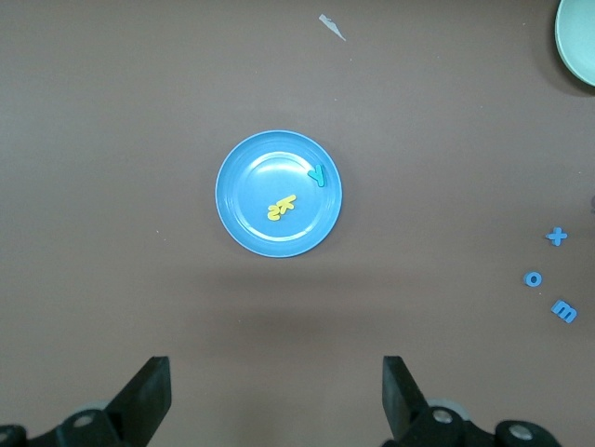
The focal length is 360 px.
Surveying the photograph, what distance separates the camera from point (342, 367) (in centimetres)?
61.6

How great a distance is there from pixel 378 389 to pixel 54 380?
56.9 centimetres

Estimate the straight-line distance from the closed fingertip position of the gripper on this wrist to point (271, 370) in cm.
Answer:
49.2

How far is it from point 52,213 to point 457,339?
0.71 meters

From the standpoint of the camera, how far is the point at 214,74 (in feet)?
1.86

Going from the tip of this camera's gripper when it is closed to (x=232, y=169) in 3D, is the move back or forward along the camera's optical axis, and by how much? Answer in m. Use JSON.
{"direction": "forward", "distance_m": 0.404}

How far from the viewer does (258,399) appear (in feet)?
2.05

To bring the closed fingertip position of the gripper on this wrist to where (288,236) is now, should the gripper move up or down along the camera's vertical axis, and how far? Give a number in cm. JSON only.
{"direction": "up", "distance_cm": 4.9}

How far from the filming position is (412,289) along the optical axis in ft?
1.97

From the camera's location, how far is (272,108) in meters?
0.57

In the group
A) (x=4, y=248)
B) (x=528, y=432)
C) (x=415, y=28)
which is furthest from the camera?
(x=4, y=248)

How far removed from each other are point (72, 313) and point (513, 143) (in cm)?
78.5

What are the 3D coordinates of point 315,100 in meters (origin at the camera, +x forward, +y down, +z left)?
(0.569, -0.201, -0.024)

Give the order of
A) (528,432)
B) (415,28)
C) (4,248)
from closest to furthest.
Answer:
(528,432), (415,28), (4,248)

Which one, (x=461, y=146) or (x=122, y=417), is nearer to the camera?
(x=122, y=417)

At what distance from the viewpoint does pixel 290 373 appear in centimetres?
61.9

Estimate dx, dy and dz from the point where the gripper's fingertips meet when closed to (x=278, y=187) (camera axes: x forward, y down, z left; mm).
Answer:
(416, -126, 25)

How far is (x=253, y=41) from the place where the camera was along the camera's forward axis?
1.840ft

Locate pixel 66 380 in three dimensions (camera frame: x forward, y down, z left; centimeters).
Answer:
(62.9, 26.9, 41.2)

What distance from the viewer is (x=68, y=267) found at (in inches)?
23.88

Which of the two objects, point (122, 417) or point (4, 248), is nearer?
point (122, 417)

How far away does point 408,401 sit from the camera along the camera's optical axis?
11.5cm

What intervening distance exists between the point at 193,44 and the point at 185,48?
1.5 centimetres

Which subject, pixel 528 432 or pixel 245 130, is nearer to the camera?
pixel 528 432

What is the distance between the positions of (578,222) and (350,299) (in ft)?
1.28

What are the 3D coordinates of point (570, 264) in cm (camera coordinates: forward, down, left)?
(59.0, 6.2, -44.6)

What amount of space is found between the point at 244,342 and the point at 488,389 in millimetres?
427
